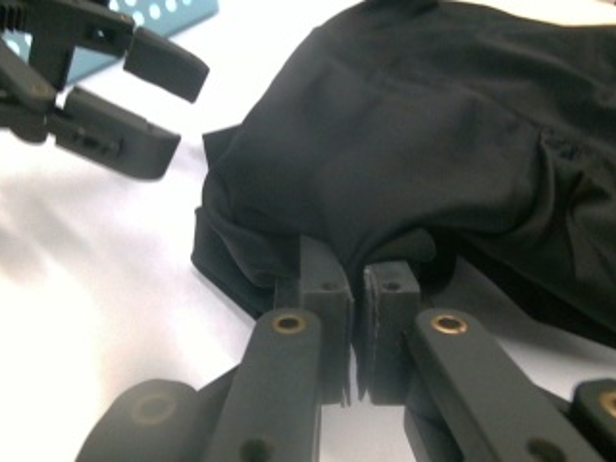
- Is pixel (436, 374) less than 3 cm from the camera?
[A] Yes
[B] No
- B
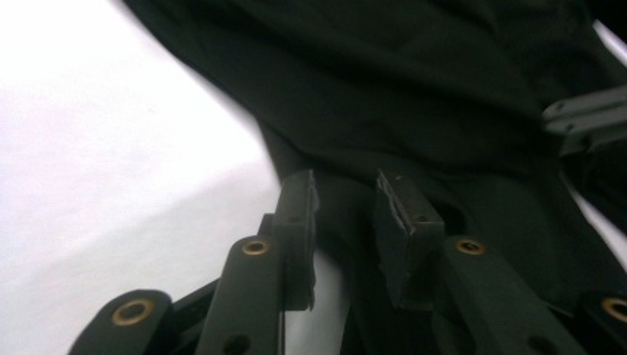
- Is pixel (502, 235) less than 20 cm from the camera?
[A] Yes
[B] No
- A
